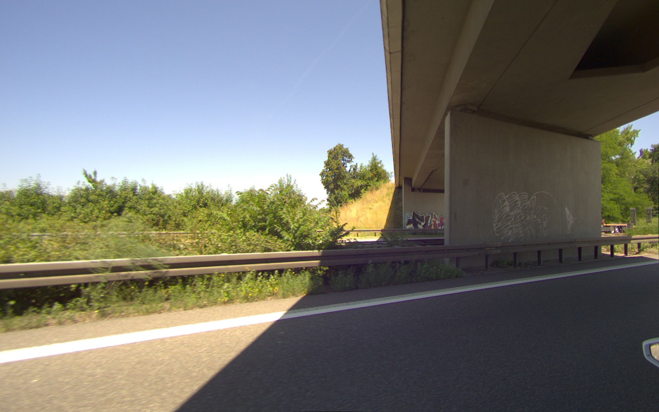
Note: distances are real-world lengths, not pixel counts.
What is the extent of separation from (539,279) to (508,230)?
4125 millimetres

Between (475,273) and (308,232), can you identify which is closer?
(308,232)

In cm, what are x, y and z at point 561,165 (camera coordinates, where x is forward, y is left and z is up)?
(1300, -882, 160)

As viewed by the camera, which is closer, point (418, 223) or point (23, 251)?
point (23, 251)

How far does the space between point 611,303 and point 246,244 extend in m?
6.30

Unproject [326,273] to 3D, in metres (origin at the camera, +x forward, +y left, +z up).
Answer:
(7.21, 0.13, -1.33)

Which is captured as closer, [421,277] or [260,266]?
[260,266]

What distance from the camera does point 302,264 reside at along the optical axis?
662 cm

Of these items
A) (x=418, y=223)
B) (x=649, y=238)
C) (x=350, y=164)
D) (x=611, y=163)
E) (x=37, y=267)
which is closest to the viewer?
(x=37, y=267)

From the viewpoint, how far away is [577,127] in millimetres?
13733

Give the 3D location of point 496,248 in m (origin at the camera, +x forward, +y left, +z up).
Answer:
(9.36, -4.57, -1.06)

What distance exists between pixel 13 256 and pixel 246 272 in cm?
321

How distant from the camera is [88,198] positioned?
28141 mm

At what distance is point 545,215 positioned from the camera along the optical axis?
488 inches

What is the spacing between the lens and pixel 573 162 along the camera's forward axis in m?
13.5

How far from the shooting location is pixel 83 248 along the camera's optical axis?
17.7ft

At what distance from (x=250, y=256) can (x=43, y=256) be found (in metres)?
2.90

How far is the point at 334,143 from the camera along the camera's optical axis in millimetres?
54792

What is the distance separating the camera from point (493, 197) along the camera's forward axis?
10847 millimetres

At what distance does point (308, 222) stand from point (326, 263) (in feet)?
3.82

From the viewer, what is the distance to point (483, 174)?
10.7 meters

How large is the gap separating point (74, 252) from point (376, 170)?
49920 millimetres

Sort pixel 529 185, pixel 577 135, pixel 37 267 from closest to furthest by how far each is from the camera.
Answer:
pixel 37 267 < pixel 529 185 < pixel 577 135
